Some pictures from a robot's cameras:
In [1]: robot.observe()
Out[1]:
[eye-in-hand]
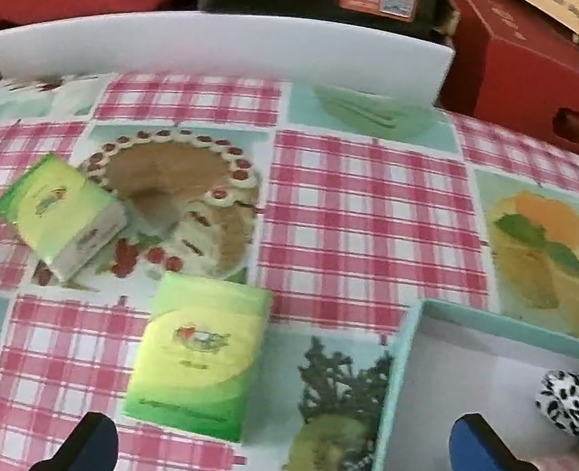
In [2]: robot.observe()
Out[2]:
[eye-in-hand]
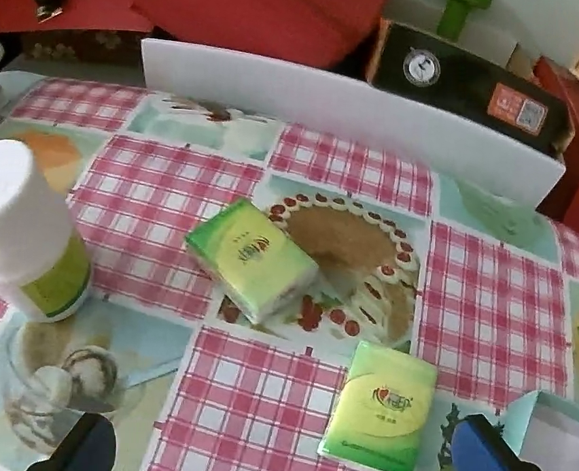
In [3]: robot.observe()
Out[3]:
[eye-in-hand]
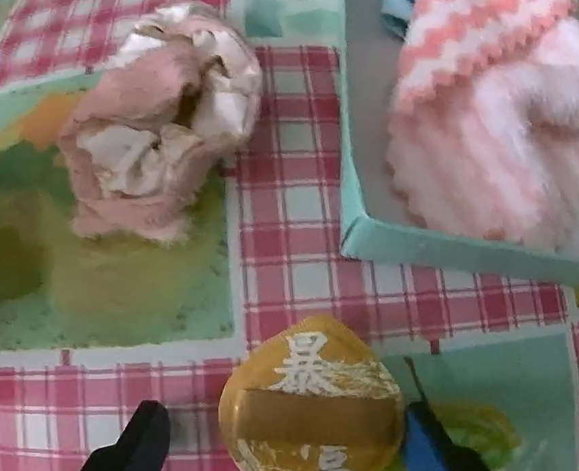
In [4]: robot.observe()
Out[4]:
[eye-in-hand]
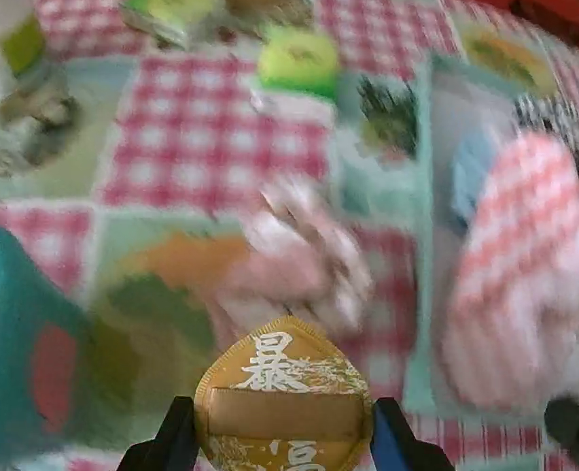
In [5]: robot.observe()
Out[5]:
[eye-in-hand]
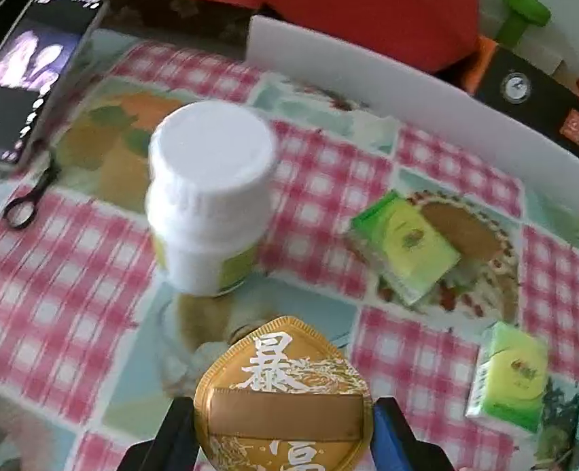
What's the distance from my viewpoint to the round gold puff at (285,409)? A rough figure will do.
Approximately 101 mm

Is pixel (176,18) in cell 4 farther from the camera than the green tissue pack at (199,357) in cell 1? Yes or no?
Yes

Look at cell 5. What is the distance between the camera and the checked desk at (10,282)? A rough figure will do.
Approximately 205 mm

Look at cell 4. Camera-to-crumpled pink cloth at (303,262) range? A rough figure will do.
Approximately 166 mm

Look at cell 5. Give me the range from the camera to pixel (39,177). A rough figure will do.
Approximately 244 mm

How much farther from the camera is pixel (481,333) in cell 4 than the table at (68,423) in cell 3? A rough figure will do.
81 mm

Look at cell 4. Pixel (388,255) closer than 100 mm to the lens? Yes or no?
No

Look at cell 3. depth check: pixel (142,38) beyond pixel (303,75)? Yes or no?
No

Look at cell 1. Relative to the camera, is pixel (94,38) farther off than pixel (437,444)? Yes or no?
Yes

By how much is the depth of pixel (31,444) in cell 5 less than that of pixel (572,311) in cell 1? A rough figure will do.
40 mm

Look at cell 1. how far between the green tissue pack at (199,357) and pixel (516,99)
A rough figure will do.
Approximately 355 mm

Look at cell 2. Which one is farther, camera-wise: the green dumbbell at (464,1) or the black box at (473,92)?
The green dumbbell

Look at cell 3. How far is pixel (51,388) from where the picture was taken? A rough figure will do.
Approximately 114 mm

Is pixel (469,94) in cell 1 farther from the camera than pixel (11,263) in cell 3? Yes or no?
Yes

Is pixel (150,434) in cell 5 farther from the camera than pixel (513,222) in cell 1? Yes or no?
No

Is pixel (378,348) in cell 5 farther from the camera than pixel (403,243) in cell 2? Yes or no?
No

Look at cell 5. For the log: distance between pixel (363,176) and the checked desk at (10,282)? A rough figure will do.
Approximately 245 mm

